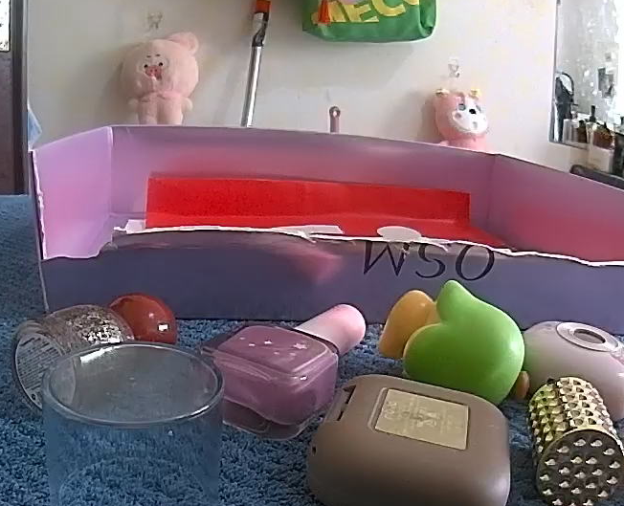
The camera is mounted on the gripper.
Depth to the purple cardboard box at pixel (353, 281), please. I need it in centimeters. 23.7
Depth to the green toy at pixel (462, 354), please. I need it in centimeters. 17.7
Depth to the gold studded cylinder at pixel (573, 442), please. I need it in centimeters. 13.4
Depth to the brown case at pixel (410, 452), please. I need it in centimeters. 12.5
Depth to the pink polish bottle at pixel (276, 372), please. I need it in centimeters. 16.0
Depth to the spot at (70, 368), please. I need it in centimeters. 11.5
